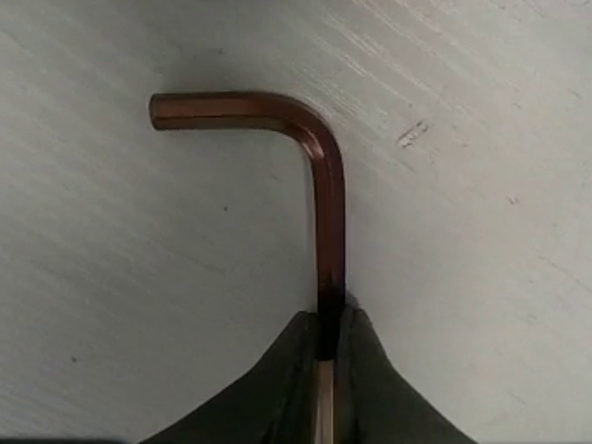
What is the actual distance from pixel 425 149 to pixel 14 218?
79mm

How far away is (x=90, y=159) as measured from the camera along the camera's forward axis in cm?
12.7

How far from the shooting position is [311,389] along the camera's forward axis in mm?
125

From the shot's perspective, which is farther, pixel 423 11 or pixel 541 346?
pixel 541 346

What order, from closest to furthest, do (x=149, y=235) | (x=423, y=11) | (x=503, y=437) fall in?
(x=423, y=11) < (x=149, y=235) < (x=503, y=437)

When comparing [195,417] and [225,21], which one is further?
[225,21]

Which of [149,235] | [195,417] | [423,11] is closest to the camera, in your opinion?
[195,417]

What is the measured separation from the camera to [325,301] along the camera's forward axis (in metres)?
0.14

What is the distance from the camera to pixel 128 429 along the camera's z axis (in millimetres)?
158

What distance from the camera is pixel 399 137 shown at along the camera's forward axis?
0.12 meters

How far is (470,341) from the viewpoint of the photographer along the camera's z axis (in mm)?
144

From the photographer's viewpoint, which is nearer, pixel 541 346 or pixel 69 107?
pixel 69 107

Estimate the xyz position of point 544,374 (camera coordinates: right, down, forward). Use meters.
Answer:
(0.057, 0.035, 0.148)

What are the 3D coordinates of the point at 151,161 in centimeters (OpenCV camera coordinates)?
(-2.6, -1.1, 12.7)

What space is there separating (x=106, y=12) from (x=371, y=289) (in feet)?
0.23

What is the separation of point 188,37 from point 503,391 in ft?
0.33

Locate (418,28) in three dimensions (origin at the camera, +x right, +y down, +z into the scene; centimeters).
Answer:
(2.1, -3.3, 11.4)

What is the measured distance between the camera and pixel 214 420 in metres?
0.09

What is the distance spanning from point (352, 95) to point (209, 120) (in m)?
0.03

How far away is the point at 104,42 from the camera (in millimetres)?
117

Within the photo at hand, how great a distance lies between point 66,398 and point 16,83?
71mm

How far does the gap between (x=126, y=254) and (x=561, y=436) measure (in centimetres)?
11.0

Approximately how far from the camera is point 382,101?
0.395ft
